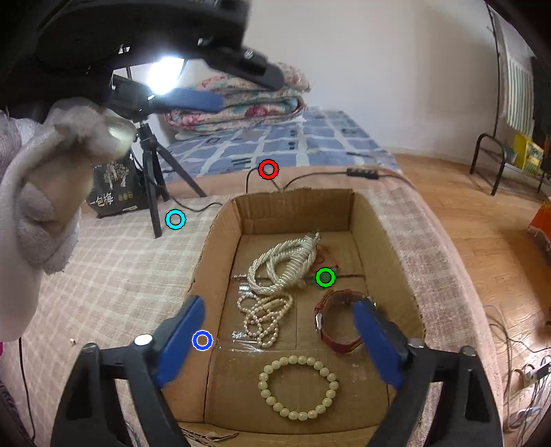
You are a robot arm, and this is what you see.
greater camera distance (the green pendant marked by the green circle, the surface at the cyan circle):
surface at the cyan circle
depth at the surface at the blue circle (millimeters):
161
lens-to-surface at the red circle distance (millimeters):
462
